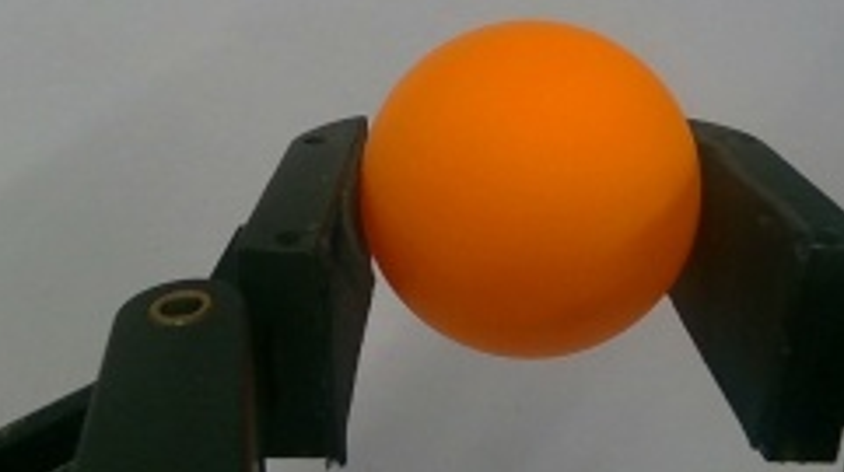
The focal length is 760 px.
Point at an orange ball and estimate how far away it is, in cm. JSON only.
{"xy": [530, 159], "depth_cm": 8.1}
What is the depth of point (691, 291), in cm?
9.8
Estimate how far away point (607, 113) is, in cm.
8.4
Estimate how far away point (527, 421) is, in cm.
17.4
